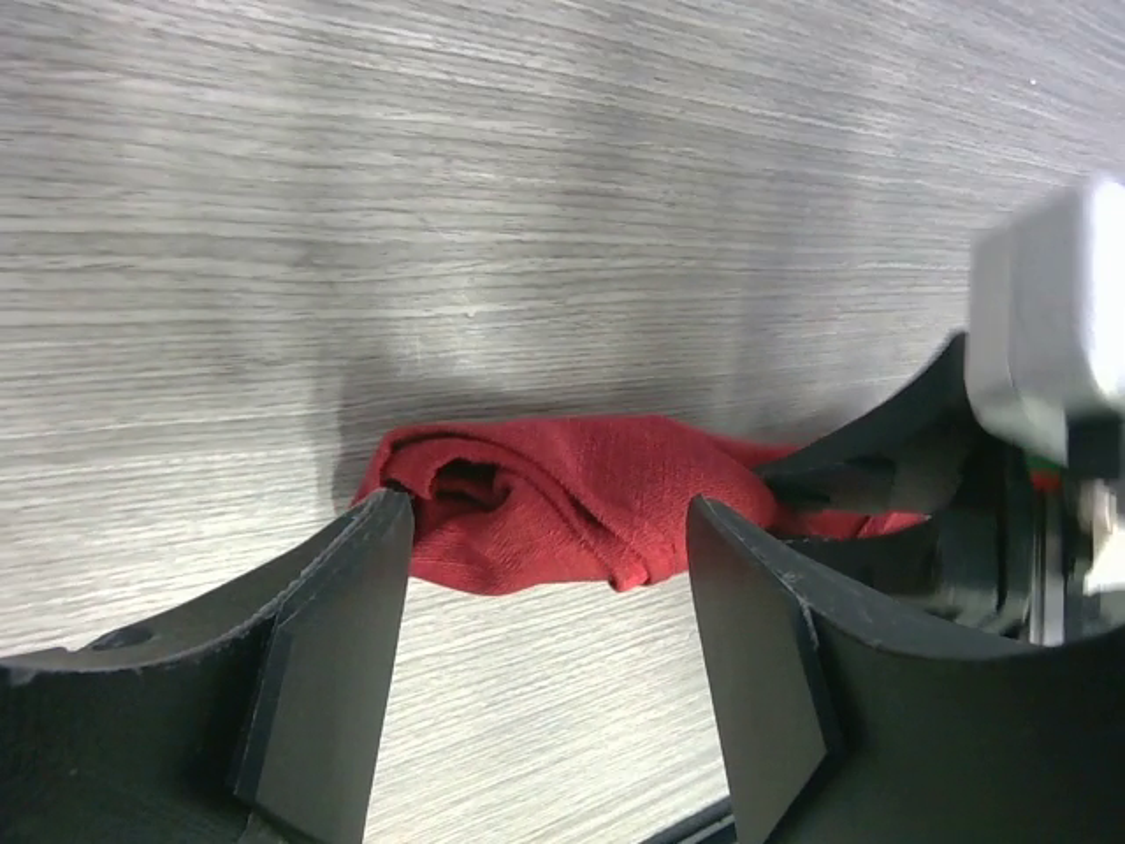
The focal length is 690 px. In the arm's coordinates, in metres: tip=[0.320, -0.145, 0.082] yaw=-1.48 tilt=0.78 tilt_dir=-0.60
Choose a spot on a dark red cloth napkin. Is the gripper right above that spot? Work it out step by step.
Dark red cloth napkin: pixel (565, 500)
Spot straight below the gripper: (454, 447)
Offset right in the image ≈ 0.024 m
Offset up in the image ≈ -0.015 m
Image right, in the arm's axes = (cos(yaw), sin(yaw)) = (cos(-1.48), sin(-1.48)) = (0.091, -0.996)
Image up, in the arm's axes = (-sin(yaw), cos(yaw)) = (0.996, 0.091)
Move = offset right × image right + offset up × image up = 0.024 × (0.091, -0.996) + (-0.015) × (0.996, 0.091) = (-0.013, -0.025) m
Target = tip + move = (0.320, -0.145) + (-0.013, -0.025) = (0.307, -0.170) m
Distance to move = √((-0.013)² + (-0.025)²) = 0.028 m
Lined up (within 0.02 m)? 0.028 ≥ 0.02, so no
